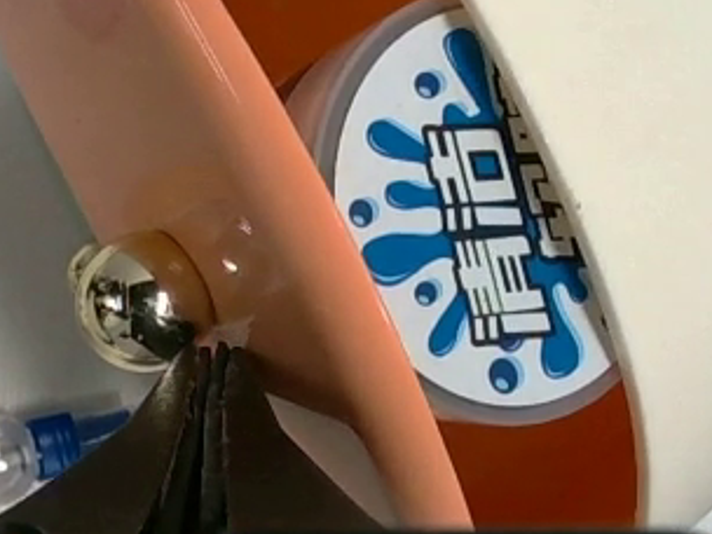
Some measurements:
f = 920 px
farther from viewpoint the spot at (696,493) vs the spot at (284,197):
spot at (696,493)
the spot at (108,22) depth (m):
0.138
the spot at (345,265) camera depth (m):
0.121
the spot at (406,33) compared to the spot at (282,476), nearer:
spot at (282,476)
